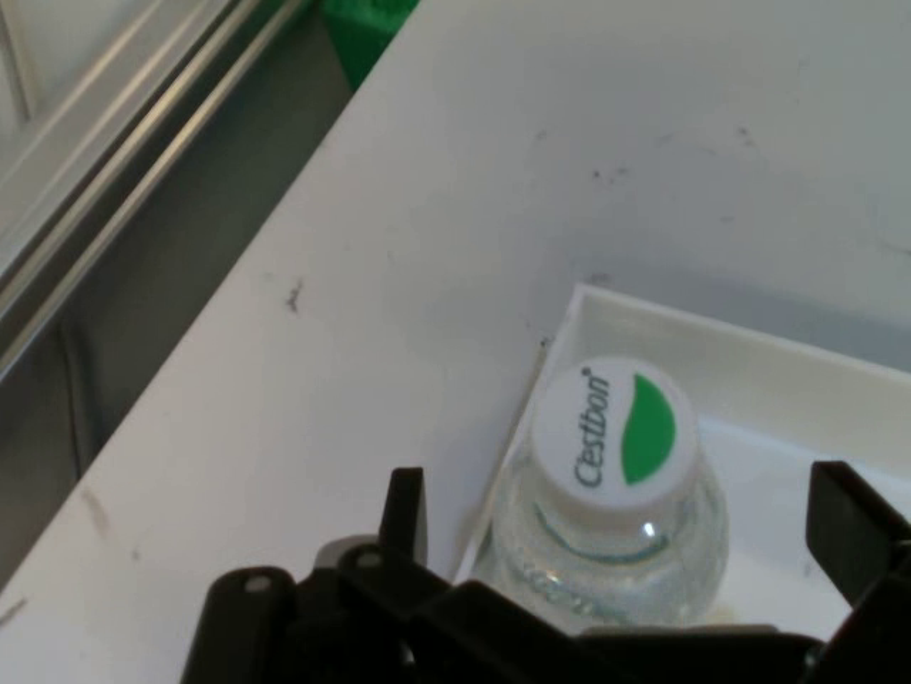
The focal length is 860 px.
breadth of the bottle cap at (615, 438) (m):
0.031
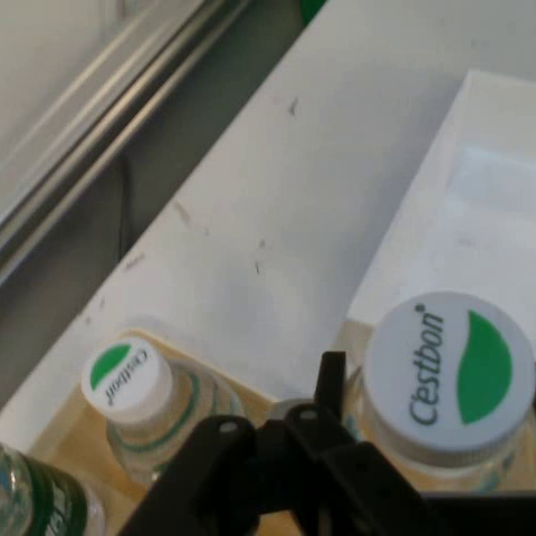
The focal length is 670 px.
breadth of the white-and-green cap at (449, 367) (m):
0.036
